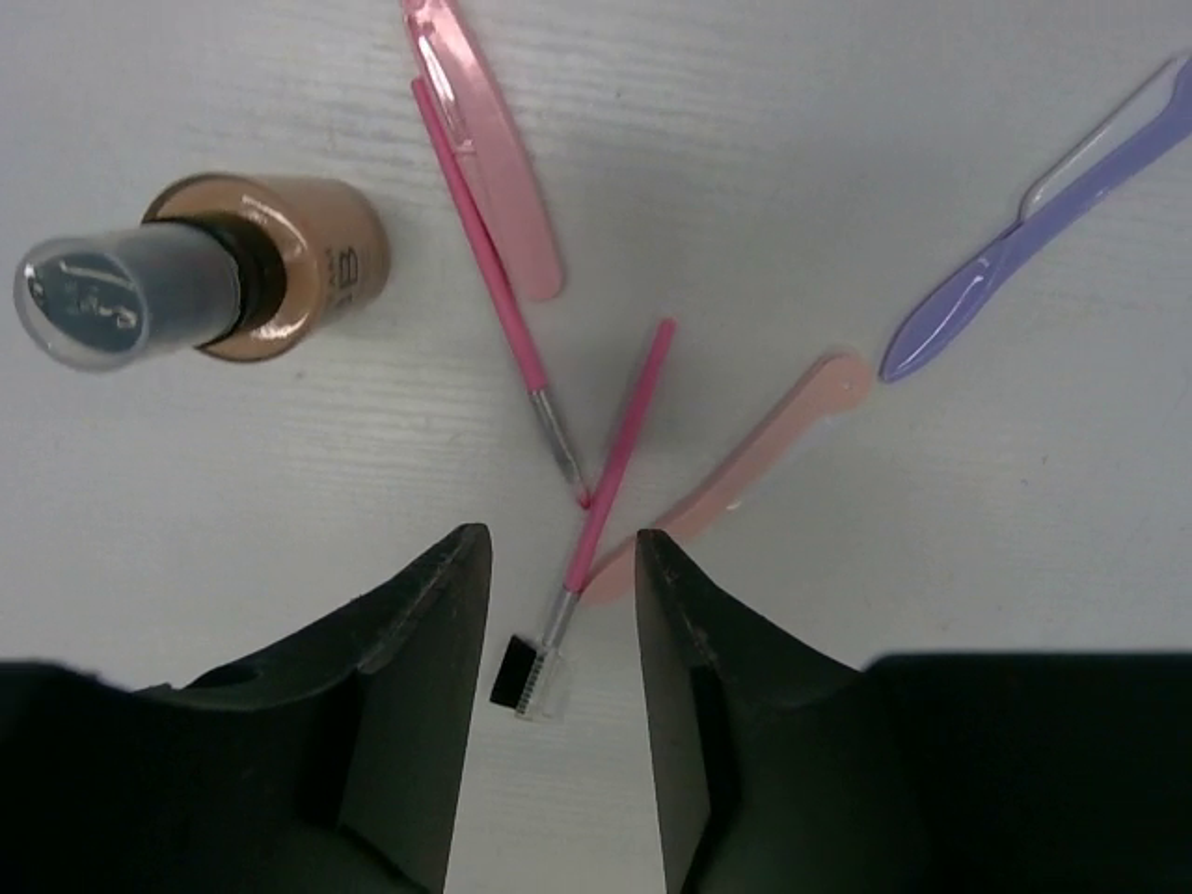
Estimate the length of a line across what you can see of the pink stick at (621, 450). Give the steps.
Physical span: about 8.5 cm
Edges: (570, 591), (670, 318)
Span in pixels = sqrt((670 - 570)^2 + (591 - 318)^2) = 291 px
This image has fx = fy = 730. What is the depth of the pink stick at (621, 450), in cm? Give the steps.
Depth = focal length * physical span / span in pixels = 730 * 8.5 / 291 = 21.3 cm
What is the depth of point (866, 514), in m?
0.213
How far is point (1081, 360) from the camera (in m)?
0.197
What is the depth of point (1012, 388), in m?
0.200
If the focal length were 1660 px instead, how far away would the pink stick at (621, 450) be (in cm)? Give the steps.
Depth = focal length * physical span / span in pixels = 1660 * 8.5 / 291 = 48.5 cm
